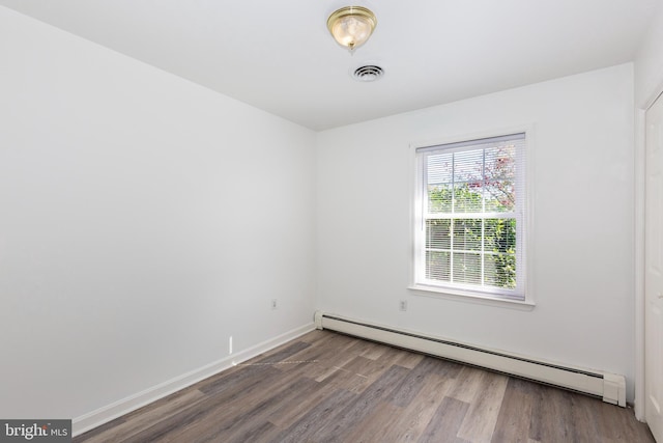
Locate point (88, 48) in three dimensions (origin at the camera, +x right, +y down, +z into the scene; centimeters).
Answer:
(-163, -116, 208)

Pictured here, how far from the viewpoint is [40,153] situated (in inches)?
74.7

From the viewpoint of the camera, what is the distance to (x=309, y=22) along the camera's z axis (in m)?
1.87

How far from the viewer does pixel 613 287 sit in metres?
2.37

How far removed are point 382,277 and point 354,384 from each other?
125 centimetres

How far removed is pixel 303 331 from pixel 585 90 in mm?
3634

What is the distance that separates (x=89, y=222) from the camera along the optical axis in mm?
2082

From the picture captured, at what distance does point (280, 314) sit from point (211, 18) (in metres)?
2.85

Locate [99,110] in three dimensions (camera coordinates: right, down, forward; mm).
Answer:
(-1601, -766, 2143)

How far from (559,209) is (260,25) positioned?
8.74 ft

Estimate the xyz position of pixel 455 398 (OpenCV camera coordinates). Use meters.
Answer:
(0.96, 1.37, 2.40)

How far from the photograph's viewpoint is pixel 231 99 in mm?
3014

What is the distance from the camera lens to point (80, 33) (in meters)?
2.01

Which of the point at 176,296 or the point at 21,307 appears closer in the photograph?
the point at 21,307

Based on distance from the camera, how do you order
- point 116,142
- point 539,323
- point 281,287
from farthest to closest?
1. point 281,287
2. point 539,323
3. point 116,142

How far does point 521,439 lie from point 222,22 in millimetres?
3187

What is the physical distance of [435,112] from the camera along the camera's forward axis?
3213mm

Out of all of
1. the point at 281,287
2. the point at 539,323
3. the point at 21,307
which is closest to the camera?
the point at 21,307

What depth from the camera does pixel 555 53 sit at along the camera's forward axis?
2.20 meters

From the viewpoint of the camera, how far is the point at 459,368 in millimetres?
2896

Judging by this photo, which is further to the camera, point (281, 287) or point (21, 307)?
point (281, 287)

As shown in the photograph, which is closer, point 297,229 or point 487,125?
point 487,125

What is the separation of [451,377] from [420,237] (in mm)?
1357
